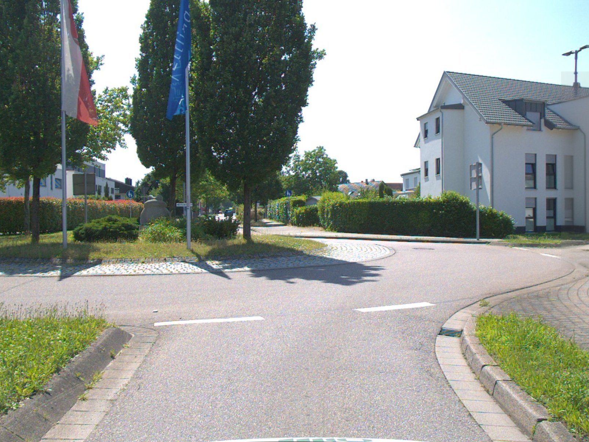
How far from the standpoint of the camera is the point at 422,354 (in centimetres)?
662

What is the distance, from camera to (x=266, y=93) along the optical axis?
1807 cm

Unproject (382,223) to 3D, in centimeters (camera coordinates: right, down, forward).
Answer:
(532, 13, 3596)

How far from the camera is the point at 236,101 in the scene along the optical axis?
17.8 m

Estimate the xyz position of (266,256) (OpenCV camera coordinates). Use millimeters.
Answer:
(-795, 945, 16803)

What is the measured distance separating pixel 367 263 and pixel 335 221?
79.3 ft

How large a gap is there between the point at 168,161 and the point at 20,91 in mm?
7281

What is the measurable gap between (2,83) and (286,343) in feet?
50.6

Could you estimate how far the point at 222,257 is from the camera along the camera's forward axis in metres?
16.0

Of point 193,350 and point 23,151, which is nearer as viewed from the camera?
point 193,350

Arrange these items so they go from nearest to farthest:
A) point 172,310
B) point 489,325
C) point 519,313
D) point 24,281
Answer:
point 489,325 < point 519,313 < point 172,310 < point 24,281

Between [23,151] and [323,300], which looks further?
[23,151]

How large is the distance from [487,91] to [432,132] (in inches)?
183

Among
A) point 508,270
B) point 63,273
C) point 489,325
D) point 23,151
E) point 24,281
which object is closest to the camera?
point 489,325

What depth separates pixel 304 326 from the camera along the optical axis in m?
8.03

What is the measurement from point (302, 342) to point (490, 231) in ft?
95.4

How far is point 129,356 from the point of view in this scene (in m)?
6.46

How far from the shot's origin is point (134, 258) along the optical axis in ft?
51.2

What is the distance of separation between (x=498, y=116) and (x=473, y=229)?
823 centimetres

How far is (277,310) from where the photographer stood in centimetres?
904

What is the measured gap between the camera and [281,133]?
19788 millimetres

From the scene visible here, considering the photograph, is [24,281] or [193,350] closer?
[193,350]

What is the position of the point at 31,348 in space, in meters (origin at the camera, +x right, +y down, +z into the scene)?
(-2.49, 1.15, 5.63)
